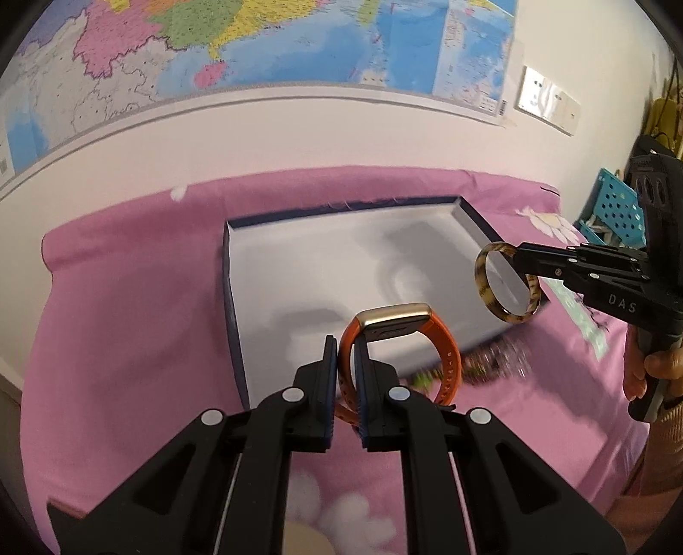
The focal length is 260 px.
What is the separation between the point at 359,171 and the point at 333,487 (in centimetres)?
33.9

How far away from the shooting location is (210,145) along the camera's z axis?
0.254 metres

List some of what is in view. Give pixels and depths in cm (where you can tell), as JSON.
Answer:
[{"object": "open box", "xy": [238, 343], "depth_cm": 17.0}, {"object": "orange watch", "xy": [401, 343]}, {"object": "pink floral cloth", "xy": [126, 321], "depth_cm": 18.9}, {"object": "coloured wall map", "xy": [255, 51]}, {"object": "bangle", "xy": [506, 285]}]

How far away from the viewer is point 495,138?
13.81 inches

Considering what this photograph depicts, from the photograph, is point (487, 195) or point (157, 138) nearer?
point (157, 138)

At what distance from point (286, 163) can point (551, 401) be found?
39.7 cm

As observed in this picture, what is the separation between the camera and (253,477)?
0.136 feet

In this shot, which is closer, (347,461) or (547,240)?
(347,461)

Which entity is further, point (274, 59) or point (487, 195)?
point (487, 195)

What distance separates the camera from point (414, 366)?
195 millimetres

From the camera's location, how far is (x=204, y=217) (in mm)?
286

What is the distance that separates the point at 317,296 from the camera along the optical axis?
0.229 metres

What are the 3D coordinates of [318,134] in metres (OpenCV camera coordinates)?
(-0.028, -0.174, 0.288)

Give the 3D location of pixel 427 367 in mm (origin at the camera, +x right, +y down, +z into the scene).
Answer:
(63, 67, 181)

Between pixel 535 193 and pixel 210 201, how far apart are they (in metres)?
0.611

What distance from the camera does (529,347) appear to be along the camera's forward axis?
0.699 feet

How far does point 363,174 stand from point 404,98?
0.392 ft

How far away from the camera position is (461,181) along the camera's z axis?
0.376 m
